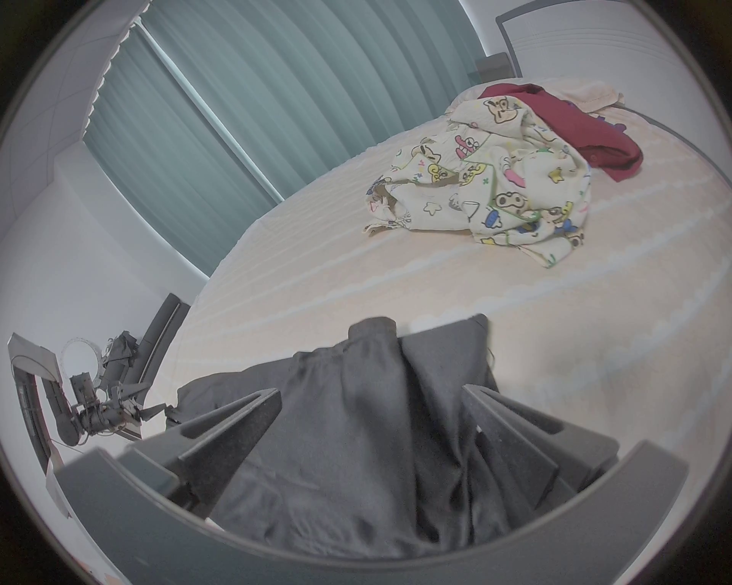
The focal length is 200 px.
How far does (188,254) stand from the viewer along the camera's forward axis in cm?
185.0

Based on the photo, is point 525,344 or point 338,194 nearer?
point 525,344

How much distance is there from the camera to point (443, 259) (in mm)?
207

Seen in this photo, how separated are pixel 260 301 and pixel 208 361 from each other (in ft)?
0.64

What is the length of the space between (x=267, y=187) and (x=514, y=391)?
1.78 m

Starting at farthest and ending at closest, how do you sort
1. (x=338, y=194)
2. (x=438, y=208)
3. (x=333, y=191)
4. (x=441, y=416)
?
(x=333, y=191), (x=338, y=194), (x=438, y=208), (x=441, y=416)

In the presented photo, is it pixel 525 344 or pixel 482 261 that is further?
pixel 482 261

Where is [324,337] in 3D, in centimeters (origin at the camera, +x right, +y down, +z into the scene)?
(-4.8, 5.2, 22.7)

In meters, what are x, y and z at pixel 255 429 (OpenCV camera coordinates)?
(-0.046, 0.056, 0.065)

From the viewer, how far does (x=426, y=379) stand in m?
0.12

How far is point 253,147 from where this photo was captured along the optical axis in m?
1.12

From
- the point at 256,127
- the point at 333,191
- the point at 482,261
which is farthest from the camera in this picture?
the point at 256,127

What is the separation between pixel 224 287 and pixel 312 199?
481 millimetres

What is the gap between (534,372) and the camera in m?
0.11

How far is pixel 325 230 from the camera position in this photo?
43.0 centimetres

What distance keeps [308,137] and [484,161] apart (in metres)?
1.41

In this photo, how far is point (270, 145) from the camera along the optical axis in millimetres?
1127

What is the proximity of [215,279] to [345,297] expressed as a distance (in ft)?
3.15

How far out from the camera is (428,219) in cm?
22.5

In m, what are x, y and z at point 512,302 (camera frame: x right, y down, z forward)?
(0.122, 0.008, 0.142)

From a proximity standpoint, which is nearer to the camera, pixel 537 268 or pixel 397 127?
pixel 537 268

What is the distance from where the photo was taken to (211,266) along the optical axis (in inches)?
78.72

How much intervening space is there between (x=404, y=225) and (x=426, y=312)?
139mm
